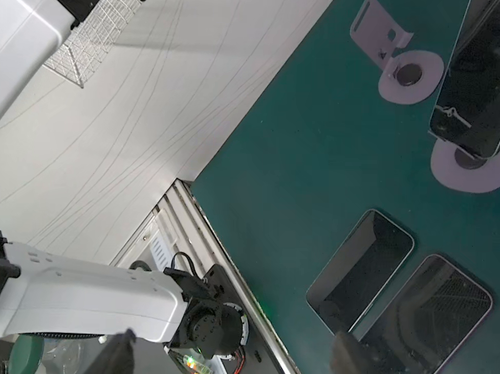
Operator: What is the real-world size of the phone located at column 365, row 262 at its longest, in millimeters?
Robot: 147 mm
